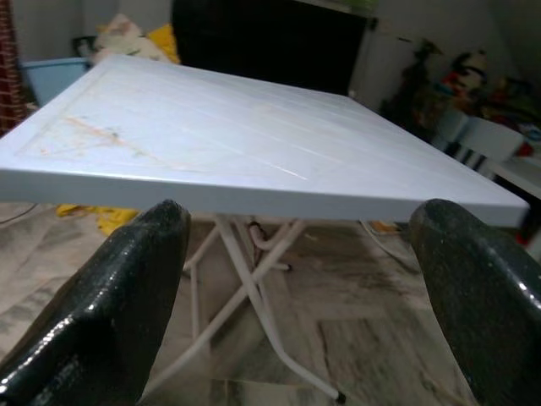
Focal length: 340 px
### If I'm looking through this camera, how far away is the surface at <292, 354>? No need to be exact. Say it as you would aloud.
one hundred two centimetres

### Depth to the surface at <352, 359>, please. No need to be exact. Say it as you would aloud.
one hundred four centimetres

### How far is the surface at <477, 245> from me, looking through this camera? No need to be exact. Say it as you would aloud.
seven centimetres

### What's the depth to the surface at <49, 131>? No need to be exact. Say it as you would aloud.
forty-three centimetres

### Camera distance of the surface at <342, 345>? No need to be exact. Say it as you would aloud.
one hundred eight centimetres

